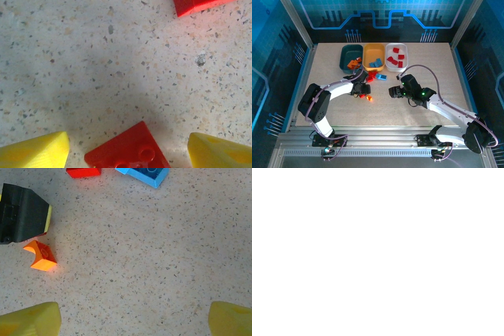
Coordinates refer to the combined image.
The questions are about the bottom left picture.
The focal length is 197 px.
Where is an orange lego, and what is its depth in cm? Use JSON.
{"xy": [39, 255], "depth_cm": 25.2}
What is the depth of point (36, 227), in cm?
23.1
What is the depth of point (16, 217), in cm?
20.7
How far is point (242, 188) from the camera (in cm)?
24.3
